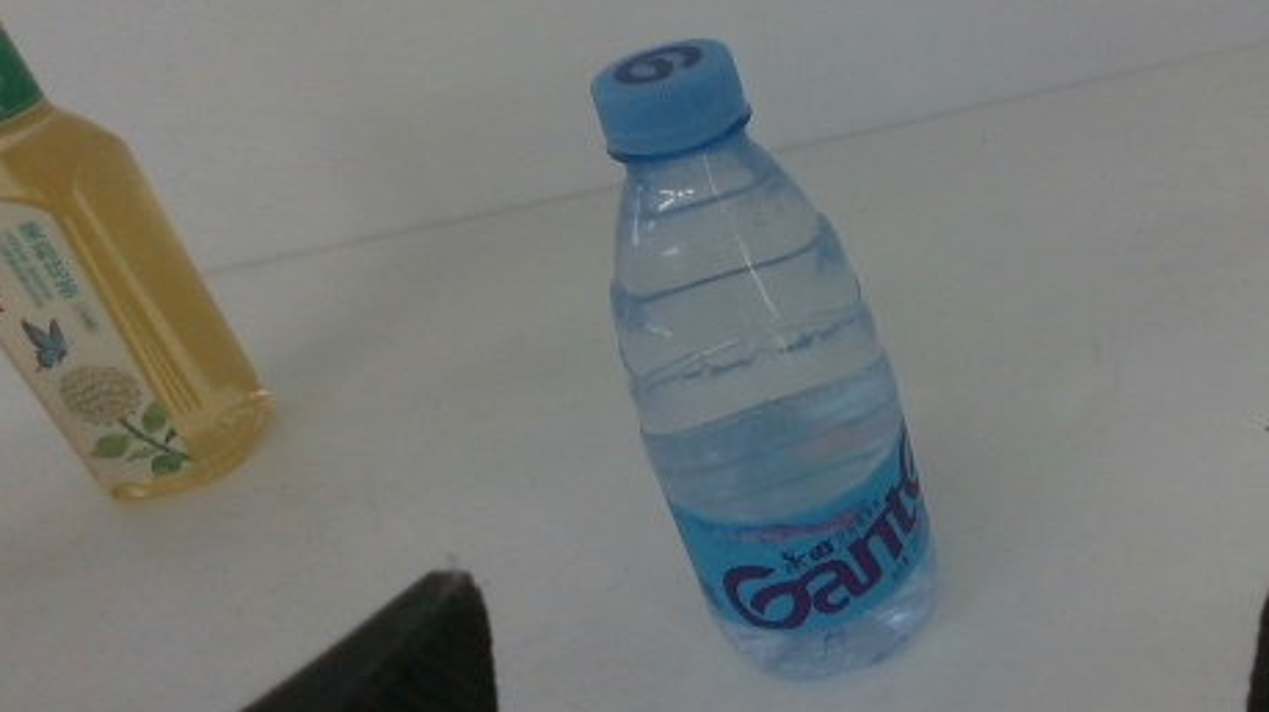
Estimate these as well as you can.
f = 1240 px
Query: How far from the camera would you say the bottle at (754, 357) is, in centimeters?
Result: 28.1 cm
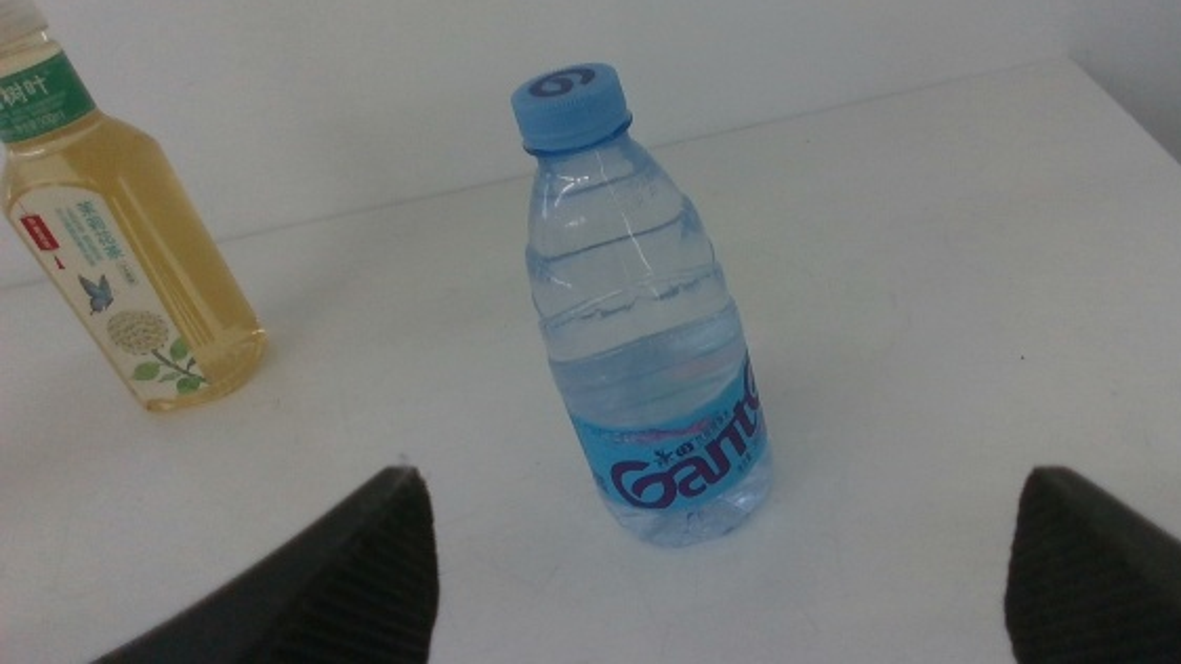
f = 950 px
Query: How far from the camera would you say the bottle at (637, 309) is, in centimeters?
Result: 28.4 cm
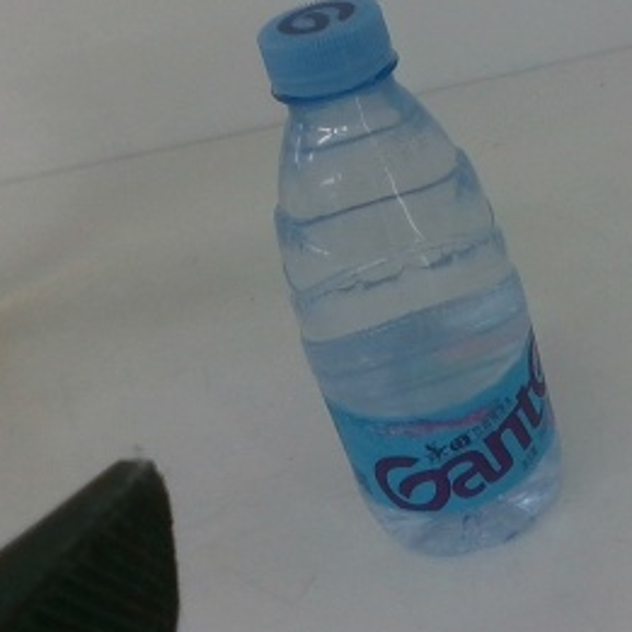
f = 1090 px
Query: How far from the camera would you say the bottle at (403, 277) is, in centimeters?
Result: 28.2 cm
